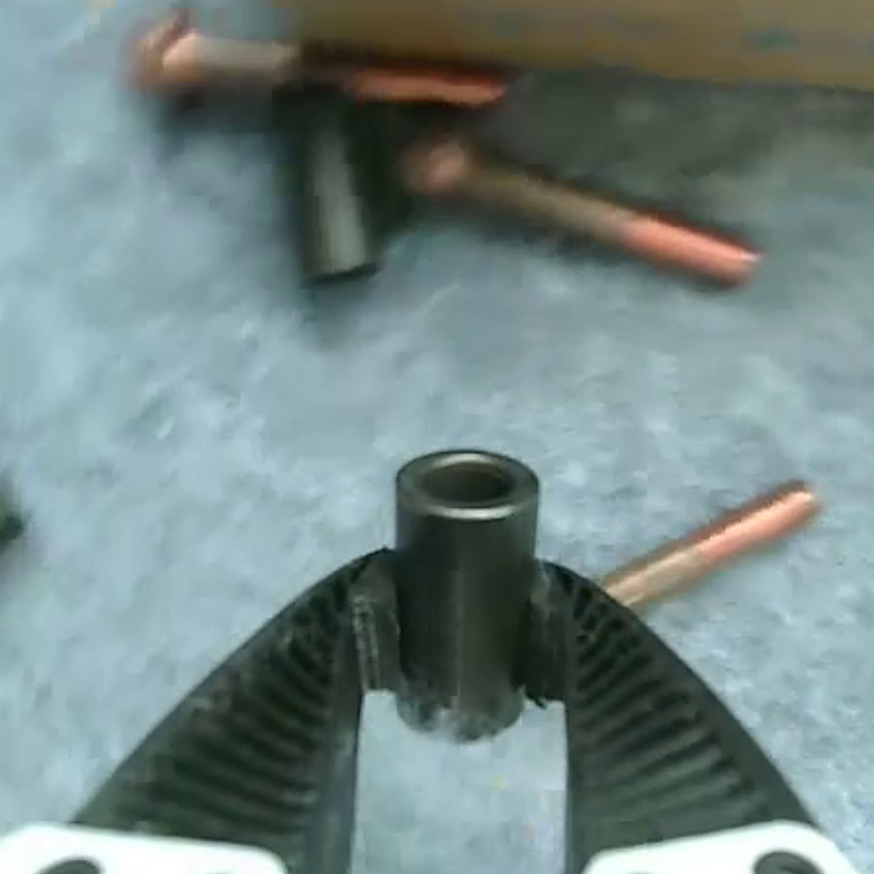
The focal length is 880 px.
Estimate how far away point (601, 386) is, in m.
0.186
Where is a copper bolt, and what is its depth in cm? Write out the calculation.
Location: (440, 169)
Endpoints: (403, 155), (758, 259)
Span in pixels = √((758 - 403)² + (259 - 155)²) = 370 px
Real span ≈ 7.6 cm
Distance from the camera = focal length · real span / span in pixels = 880 · 7.6 / 370 = 18.1 cm
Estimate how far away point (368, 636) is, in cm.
10.9
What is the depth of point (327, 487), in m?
0.191
